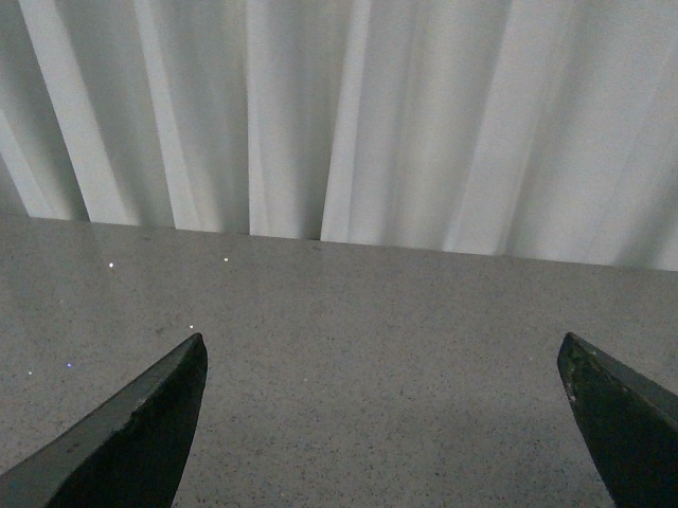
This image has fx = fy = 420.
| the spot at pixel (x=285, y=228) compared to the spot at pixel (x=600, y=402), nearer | spot at pixel (x=600, y=402) |
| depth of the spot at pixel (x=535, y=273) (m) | 0.634 |
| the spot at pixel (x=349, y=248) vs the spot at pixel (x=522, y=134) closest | spot at pixel (x=522, y=134) |
